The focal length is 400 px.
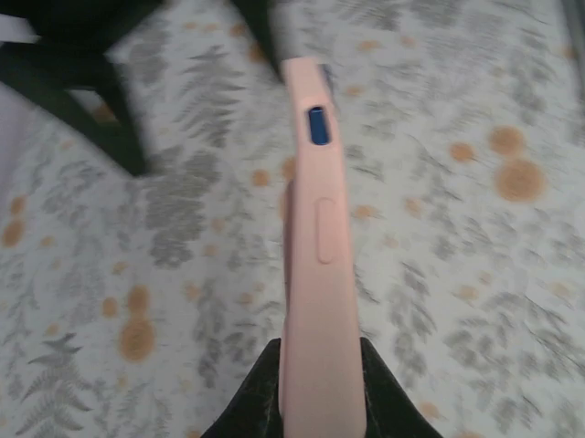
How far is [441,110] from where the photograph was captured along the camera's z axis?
37.5cm

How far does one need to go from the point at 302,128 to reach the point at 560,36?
37.8 cm

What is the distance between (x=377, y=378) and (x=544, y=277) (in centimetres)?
29.7

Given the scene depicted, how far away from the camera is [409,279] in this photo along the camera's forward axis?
33.8 centimetres

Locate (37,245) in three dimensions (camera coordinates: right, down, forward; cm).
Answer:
(-32.5, 3.3, 51.7)

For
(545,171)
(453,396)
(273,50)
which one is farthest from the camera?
(545,171)

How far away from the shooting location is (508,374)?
29.0 centimetres

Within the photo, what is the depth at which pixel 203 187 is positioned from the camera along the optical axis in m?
0.449

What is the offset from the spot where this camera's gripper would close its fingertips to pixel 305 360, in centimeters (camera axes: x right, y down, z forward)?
(-0.4, -0.9, -2.5)

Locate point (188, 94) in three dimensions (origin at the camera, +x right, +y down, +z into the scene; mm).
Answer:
(-130, -157, 504)

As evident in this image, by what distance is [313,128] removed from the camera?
10.8cm

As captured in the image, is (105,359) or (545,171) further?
(105,359)

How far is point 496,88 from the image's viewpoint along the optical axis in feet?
1.186

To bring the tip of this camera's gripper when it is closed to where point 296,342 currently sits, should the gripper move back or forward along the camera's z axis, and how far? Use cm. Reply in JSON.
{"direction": "back", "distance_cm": 2.3}

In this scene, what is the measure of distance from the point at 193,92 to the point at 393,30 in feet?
0.824

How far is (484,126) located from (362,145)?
115 millimetres

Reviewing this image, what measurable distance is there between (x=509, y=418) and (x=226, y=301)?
261 mm

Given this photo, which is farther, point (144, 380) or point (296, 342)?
point (144, 380)

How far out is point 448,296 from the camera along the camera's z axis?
1.059 feet

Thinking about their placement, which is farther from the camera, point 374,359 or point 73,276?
point 73,276

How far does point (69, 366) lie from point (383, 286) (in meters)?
0.350

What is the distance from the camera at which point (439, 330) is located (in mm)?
317

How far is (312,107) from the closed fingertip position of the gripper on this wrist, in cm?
7.0

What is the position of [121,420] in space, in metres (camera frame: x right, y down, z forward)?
(-0.169, 0.199, 0.397)

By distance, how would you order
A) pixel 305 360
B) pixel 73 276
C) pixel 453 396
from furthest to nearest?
pixel 73 276 → pixel 453 396 → pixel 305 360

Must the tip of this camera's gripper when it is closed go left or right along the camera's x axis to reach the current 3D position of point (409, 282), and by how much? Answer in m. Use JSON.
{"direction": "right", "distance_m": 0.095}

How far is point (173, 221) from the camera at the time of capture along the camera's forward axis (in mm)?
450
